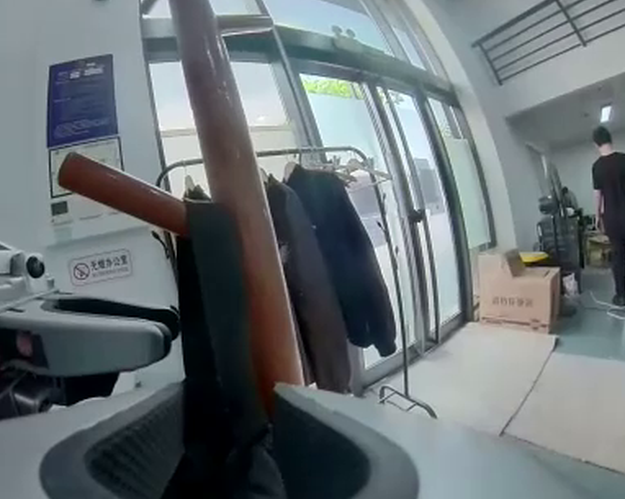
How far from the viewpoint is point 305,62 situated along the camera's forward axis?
65.54 inches

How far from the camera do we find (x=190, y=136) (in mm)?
1197

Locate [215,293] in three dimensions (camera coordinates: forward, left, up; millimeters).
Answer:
(100, 42, -19)

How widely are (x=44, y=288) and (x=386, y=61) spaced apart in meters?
2.898

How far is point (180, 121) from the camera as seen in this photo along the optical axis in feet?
3.853

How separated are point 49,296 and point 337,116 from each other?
2020 mm

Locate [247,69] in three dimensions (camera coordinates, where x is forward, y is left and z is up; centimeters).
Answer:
(146.1, 35.7, 123.8)

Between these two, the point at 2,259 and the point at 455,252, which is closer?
the point at 2,259

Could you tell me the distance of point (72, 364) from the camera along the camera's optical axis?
83 millimetres

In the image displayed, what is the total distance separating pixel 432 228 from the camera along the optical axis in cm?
225.0

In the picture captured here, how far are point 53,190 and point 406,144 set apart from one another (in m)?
2.371

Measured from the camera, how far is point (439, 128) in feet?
8.267

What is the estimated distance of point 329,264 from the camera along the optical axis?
853mm

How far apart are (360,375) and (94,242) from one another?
1.712m

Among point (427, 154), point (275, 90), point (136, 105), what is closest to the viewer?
point (136, 105)

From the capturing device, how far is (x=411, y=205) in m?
2.048

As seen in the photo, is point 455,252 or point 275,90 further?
point 455,252

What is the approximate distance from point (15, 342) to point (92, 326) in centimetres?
5.4

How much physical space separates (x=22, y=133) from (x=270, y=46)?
1621 mm

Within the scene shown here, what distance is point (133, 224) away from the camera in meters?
0.721

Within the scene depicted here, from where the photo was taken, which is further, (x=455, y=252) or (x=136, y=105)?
(x=455, y=252)

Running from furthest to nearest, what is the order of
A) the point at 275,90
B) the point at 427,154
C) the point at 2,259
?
the point at 427,154
the point at 275,90
the point at 2,259

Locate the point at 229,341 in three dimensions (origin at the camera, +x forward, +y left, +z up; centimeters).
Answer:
(9.6, 3.3, -3.9)
